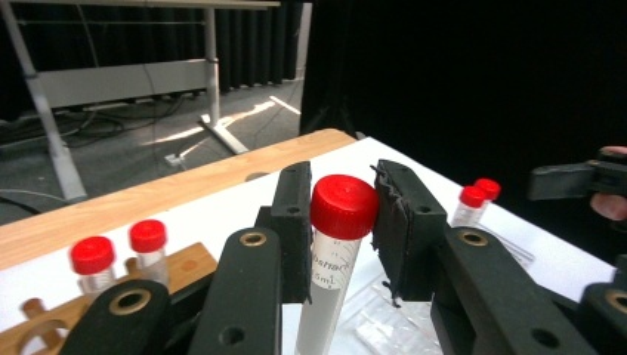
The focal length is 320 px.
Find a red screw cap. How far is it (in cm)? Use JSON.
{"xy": [147, 232], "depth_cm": 19.3}
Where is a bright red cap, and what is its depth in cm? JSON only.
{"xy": [92, 255], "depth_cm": 17.4}
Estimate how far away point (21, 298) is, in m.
0.282
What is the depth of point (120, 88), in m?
1.461
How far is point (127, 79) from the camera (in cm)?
145.6
